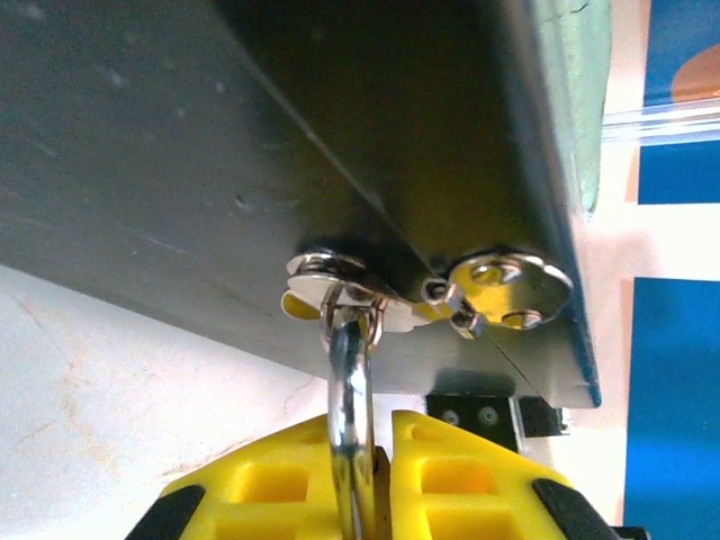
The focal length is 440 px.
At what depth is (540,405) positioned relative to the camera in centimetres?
19.8

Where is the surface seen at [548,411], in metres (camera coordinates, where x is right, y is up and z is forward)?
(0.085, -0.065, 0.199)

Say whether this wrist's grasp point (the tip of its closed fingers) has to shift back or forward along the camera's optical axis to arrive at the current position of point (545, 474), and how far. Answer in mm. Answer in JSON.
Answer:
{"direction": "back", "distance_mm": 29}

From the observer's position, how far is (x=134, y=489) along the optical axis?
0.121 meters

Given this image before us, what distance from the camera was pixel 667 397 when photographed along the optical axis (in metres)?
0.538

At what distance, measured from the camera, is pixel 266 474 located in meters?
0.071

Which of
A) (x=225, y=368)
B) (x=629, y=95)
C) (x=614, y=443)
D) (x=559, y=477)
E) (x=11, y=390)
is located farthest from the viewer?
(x=629, y=95)

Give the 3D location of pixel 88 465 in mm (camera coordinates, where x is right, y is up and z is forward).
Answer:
(-69, -50, 110)

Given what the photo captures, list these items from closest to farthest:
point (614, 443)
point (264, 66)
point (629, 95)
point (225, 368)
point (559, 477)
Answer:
point (264, 66) < point (559, 477) < point (225, 368) < point (614, 443) < point (629, 95)

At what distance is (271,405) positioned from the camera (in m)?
0.168

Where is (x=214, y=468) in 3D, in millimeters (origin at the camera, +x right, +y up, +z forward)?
(-23, -31, 68)

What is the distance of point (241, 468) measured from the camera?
0.227ft

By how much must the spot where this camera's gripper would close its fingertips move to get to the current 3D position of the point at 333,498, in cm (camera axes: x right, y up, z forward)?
(-0.5, 0.3, -3.2)

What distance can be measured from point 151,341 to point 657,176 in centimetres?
72.9

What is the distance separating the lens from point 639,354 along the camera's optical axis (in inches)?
22.34

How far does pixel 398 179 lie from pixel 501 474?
48 mm

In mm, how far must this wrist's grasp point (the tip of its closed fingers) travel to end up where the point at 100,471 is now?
74

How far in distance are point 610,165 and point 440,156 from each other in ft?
2.456

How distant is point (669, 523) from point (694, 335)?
22.2 centimetres

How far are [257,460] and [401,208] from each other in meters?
0.048

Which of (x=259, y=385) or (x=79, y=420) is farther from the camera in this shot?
(x=259, y=385)

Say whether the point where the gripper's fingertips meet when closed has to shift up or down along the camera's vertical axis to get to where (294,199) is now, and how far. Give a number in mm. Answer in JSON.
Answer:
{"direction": "up", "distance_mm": 43}

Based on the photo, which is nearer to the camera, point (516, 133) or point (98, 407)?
point (516, 133)

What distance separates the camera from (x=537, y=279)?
0.061 m

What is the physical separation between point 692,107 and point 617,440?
47.4cm

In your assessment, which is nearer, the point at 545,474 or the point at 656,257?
the point at 545,474

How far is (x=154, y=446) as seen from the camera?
4.97 inches
